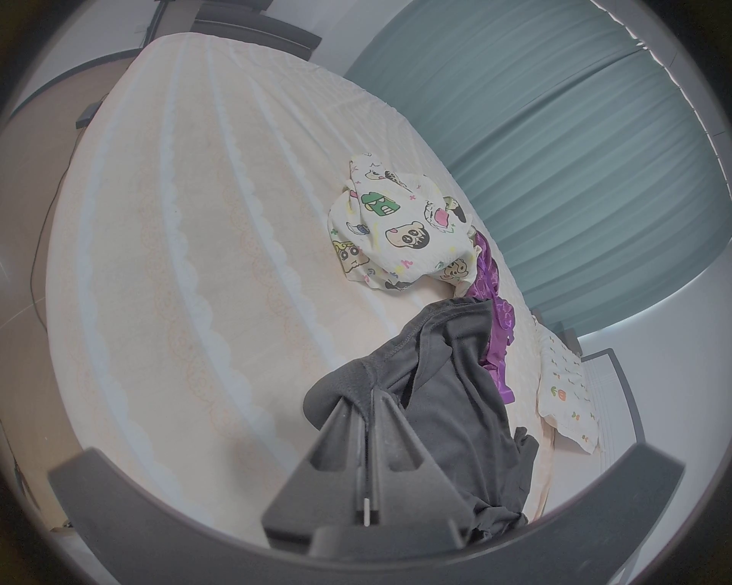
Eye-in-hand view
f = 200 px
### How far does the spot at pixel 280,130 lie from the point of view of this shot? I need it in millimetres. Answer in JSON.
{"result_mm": 234}

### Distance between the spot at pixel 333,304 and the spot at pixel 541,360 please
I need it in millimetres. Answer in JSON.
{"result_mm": 1009}

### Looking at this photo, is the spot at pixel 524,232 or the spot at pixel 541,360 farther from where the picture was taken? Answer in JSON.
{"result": "spot at pixel 524,232"}

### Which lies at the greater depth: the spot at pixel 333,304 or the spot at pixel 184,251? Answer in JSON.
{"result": "spot at pixel 333,304"}

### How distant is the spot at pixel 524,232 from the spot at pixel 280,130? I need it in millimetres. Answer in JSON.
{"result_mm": 1545}

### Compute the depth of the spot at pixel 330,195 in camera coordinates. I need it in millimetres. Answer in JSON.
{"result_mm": 244}

